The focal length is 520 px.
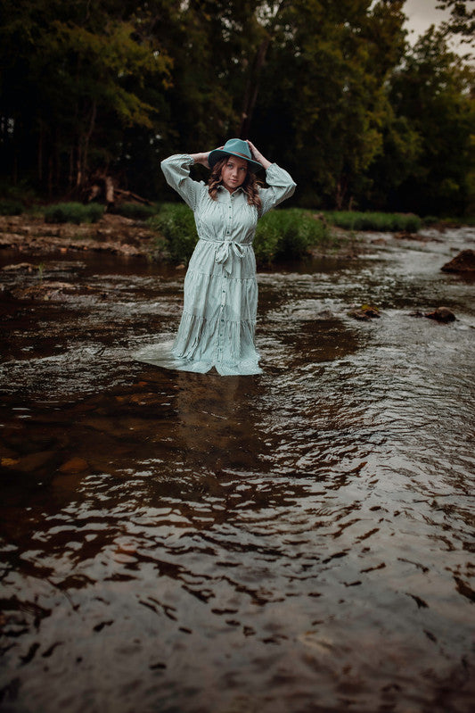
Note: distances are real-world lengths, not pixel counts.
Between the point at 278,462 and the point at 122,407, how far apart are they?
136cm

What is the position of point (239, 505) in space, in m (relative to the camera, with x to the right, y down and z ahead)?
(0.01, 0.78, 2.69)

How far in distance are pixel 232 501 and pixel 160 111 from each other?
3115 cm

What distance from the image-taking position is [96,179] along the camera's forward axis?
26.8 m

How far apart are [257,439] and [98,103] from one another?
25.9 metres

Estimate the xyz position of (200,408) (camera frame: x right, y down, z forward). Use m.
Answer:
(-0.29, 0.40, 4.01)

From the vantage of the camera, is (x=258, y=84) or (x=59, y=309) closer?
(x=59, y=309)

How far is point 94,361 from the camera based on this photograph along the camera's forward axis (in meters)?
5.04

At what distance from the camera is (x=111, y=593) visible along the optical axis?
2.04 meters

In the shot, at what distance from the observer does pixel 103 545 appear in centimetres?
232

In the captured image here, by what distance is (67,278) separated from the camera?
1002 cm

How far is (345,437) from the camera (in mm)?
3566

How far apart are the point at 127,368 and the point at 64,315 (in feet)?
8.33

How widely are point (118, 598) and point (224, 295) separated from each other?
325cm

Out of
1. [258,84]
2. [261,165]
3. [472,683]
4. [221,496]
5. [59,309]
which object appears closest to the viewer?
[472,683]

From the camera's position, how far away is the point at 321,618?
1963 mm

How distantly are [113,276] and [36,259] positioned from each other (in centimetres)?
316

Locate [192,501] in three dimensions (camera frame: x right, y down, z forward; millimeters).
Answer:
(-235, 761, 2713)

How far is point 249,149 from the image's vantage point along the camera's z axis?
471cm

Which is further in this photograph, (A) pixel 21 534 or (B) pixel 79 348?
(B) pixel 79 348

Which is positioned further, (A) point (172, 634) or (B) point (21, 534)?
(B) point (21, 534)

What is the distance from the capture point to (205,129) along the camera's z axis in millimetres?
29703

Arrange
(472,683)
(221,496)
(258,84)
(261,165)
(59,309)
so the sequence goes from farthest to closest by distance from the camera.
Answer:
(258,84)
(59,309)
(261,165)
(221,496)
(472,683)
